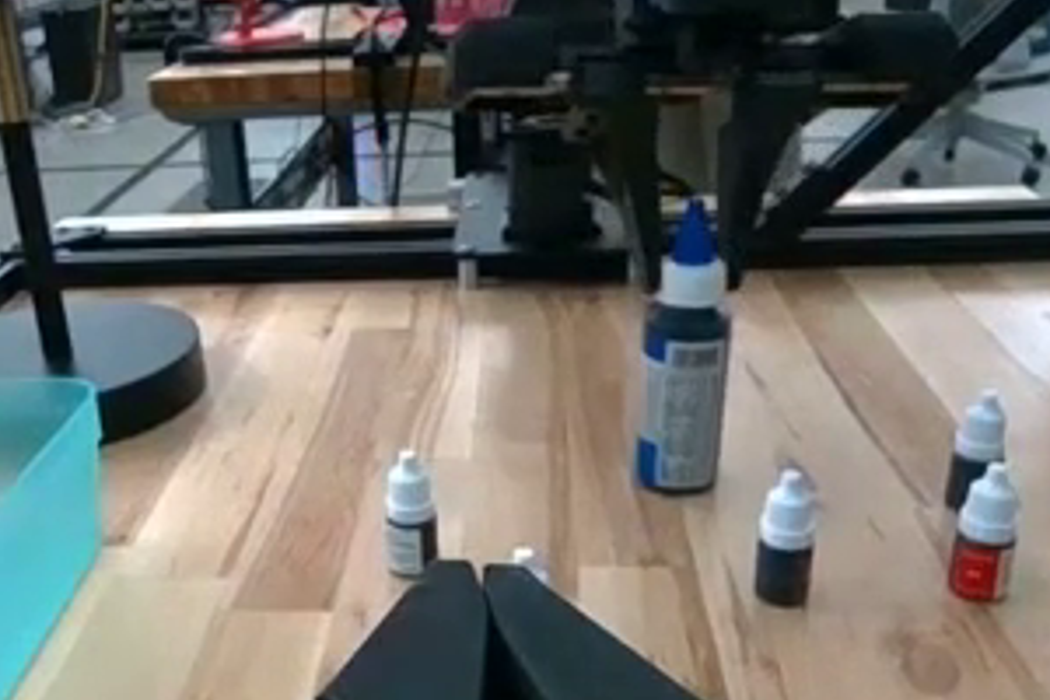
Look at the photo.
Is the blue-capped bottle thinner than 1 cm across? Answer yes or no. No.
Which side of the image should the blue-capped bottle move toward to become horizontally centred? Left.
